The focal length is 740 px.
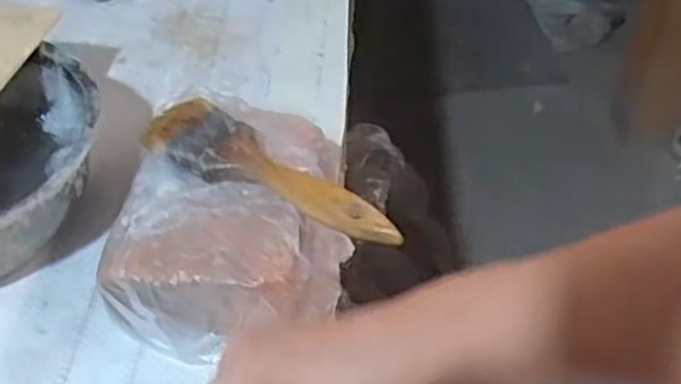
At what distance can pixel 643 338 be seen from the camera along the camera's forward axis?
331 mm

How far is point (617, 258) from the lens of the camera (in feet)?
1.096

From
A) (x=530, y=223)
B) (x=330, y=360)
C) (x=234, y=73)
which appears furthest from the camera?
(x=530, y=223)

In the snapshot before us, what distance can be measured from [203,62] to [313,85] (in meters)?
0.107

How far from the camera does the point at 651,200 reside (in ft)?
5.347

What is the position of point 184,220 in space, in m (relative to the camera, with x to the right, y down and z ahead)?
(-0.091, 0.017, 0.425)

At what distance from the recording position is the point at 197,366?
16.54 inches

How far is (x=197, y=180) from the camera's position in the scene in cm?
44.7

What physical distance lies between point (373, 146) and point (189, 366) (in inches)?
38.96

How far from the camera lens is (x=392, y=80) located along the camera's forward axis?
175.2cm

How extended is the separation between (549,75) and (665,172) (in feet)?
1.182

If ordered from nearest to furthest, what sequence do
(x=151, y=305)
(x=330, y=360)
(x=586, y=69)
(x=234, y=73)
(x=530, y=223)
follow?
1. (x=330, y=360)
2. (x=151, y=305)
3. (x=234, y=73)
4. (x=530, y=223)
5. (x=586, y=69)

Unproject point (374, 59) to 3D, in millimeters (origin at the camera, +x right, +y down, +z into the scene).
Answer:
(80, -313, 1757)

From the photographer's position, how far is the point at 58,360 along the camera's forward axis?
0.424 meters

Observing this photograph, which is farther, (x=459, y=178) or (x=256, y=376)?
(x=459, y=178)

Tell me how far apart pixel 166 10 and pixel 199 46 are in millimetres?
75

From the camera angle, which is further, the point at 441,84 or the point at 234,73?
the point at 441,84

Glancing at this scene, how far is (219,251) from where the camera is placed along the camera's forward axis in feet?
1.333

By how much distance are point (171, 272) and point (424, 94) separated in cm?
141.5

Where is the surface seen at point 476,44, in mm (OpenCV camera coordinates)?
(335, -366, 1863)

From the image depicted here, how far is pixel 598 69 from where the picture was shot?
1812 mm

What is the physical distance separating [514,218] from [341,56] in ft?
3.543
